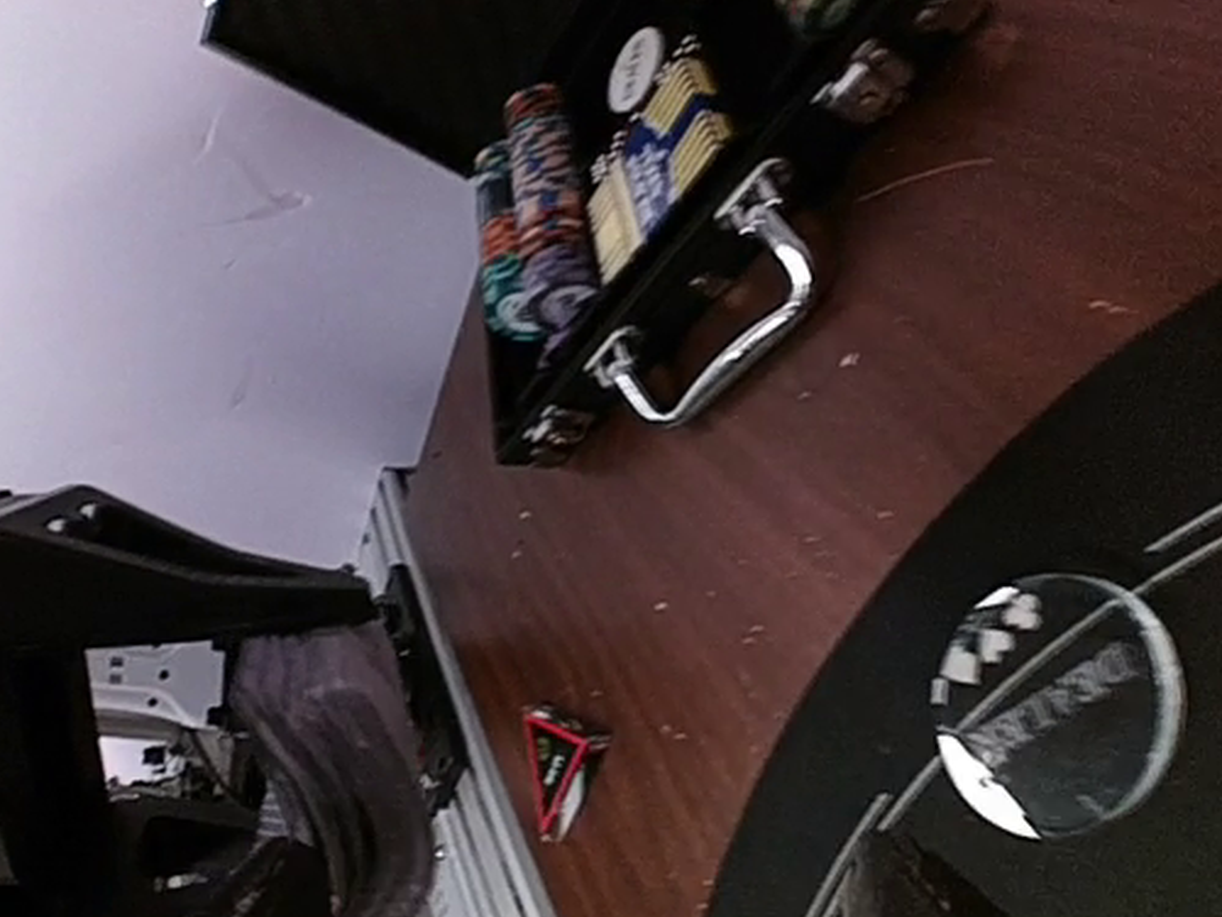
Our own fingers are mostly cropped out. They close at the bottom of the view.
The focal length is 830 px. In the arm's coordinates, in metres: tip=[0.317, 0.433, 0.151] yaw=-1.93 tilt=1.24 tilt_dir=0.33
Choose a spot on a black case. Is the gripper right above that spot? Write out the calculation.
Black case: at (802, 101)
Where the gripper would land: (1098, 785)
Offset right in the picture ≈ -0.026 m
Offset up in the picture ≈ 0.203 m
Picture right, in the arm's axes = (cos(yaw), sin(yaw)) = (cos(-1.93), sin(-1.93)) = (-0.352, -0.936)
Picture up, in the arm's axes = (-sin(yaw), cos(yaw)) = (0.936, -0.352)
Move = offset right × picture right + offset up × picture up = -0.026 × (-0.352, -0.936) + 0.203 × (0.936, -0.352) = (0.199, -0.047) m
New position = tip + move = (0.317, 0.433) + (0.199, -0.047) = (0.516, 0.386) m
Length of the move = √(0.199² + (-0.047)²) = 0.204 m
Lined up (within 0.02 m)? 0.204 ≥ 0.02, so no
